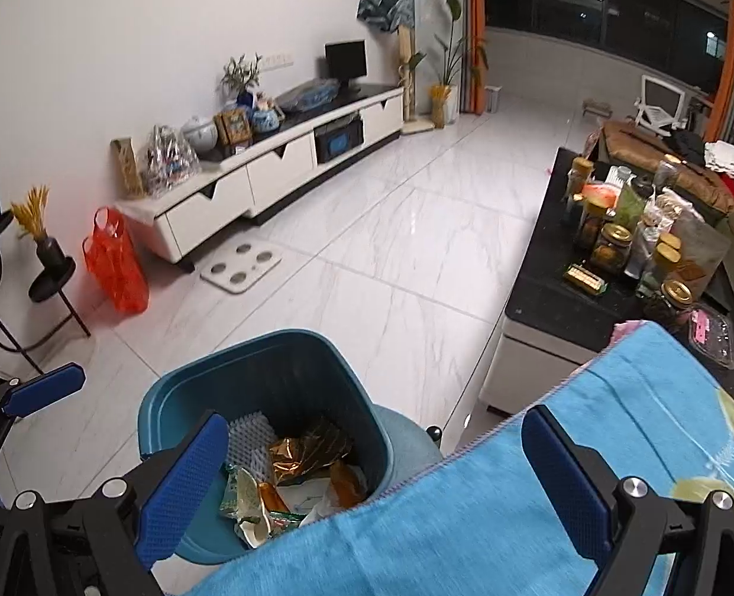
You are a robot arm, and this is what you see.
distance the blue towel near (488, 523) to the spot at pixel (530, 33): 4.60 meters
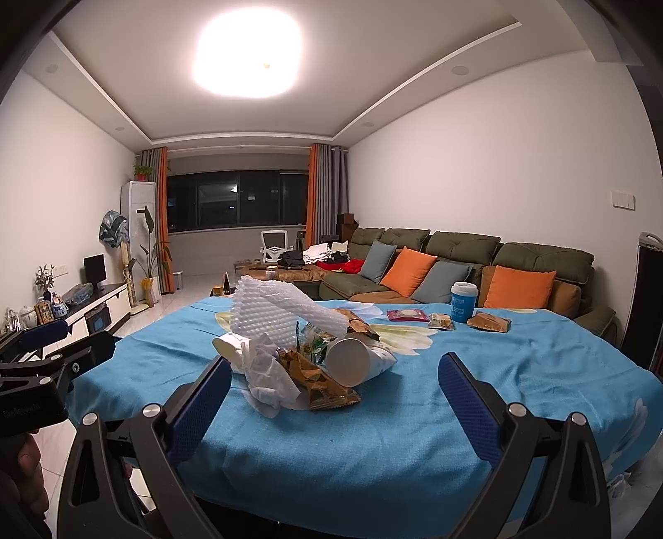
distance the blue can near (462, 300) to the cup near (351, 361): 0.31 meters
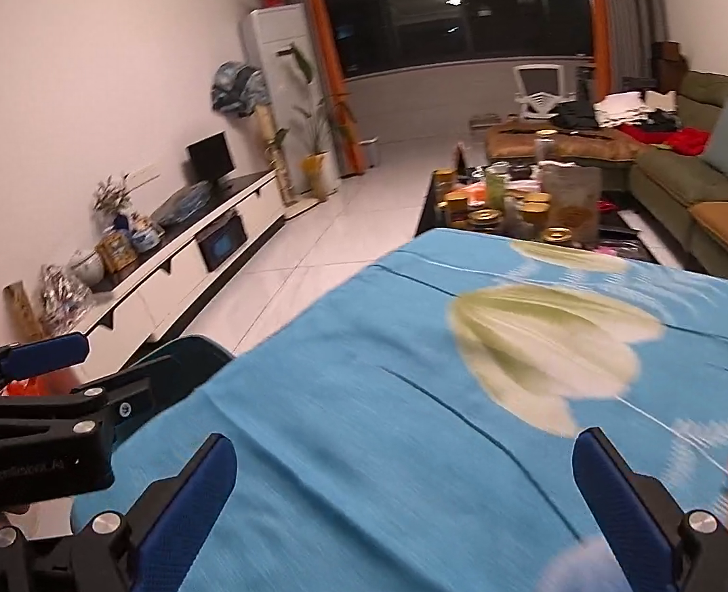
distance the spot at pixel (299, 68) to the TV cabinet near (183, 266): 2.01 meters
